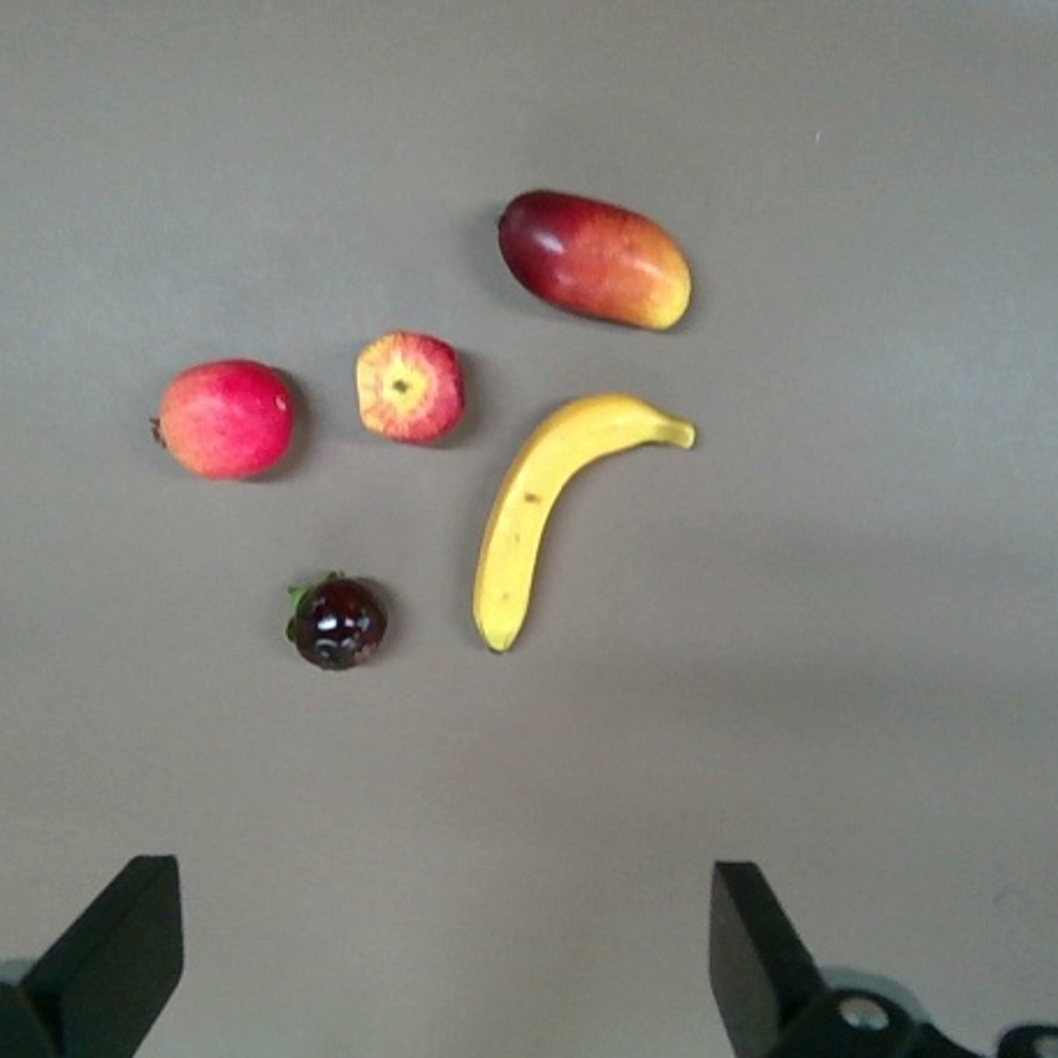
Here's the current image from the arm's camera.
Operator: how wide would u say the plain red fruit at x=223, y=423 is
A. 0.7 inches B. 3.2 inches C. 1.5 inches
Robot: B
